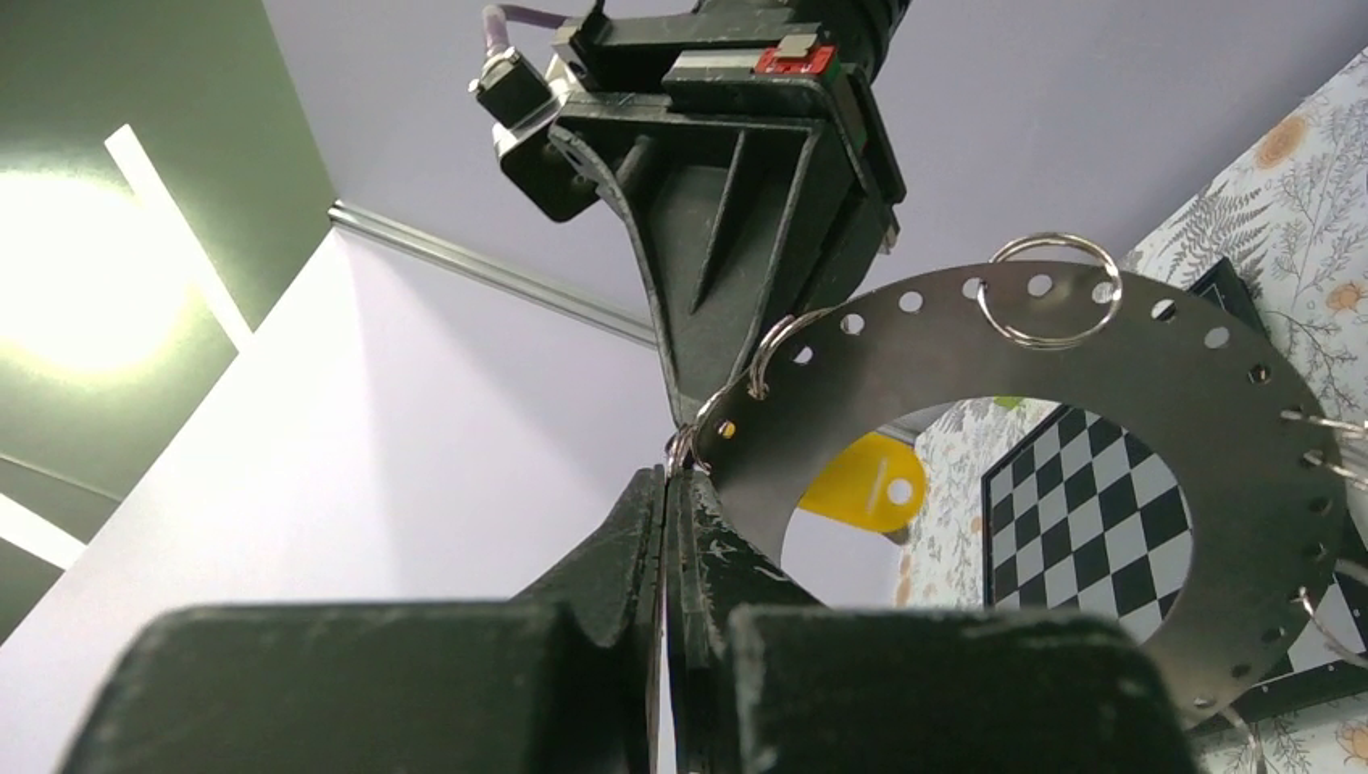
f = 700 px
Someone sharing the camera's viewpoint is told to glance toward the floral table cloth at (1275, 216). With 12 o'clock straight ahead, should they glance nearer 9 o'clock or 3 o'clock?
3 o'clock.
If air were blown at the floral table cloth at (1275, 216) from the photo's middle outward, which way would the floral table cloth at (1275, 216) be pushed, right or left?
Right.
